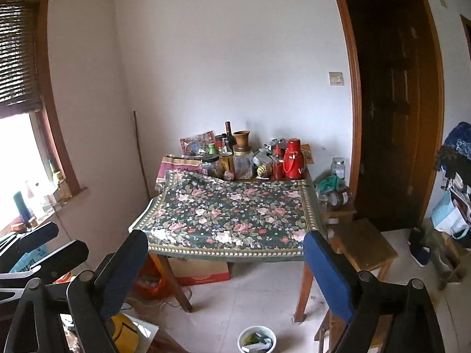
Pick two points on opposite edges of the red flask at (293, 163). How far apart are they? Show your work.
Physical size: about 19.0 cm
Edge pixels: (293, 138), (293, 179)
Size in the image = 179 - 138 = 41 px
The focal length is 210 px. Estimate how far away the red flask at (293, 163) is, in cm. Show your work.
Depth = focal length * physical size / size in the image = 210 * 19.0 / 41 = 97.3 cm
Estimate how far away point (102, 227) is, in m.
1.070
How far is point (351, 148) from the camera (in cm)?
113.1
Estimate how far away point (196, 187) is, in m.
1.012
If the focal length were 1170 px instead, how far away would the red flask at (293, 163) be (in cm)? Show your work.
Depth = focal length * physical size / size in the image = 1170 * 19.0 / 41 = 542.2 cm
